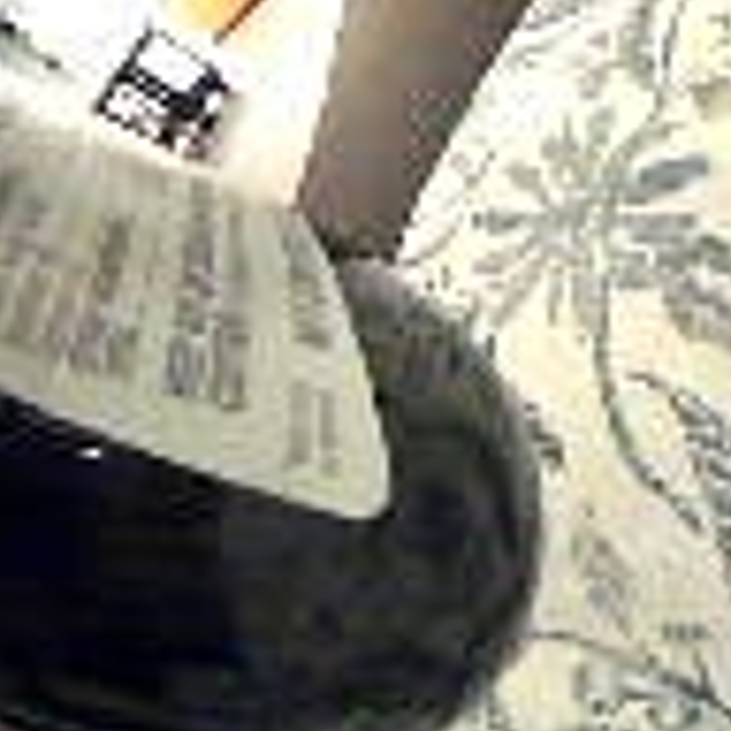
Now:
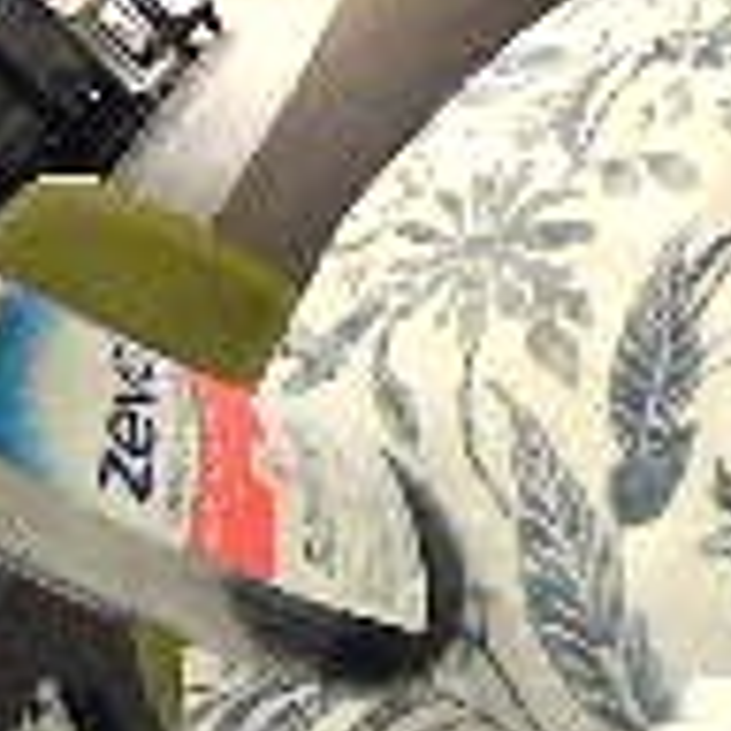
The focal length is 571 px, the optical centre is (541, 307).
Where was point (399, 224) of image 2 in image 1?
[473, 216]
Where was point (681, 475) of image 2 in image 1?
out of view
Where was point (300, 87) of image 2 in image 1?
[324, 126]
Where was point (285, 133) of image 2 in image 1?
[321, 174]
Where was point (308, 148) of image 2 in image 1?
[347, 182]
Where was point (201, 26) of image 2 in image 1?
[211, 94]
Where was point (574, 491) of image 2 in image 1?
out of view
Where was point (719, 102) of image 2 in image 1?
out of view
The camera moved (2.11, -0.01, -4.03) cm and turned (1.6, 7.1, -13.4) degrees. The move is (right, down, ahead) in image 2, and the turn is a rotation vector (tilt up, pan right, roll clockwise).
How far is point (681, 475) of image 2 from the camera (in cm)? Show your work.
Same point in image 1: out of view, so can't triangulate
Estimated depth ≈ 17.1 cm
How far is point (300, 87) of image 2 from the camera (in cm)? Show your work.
Same point in image 1: (324, 126)
Lens distortion: too large to triangulate
Estimated depth ≈ 235.2 cm
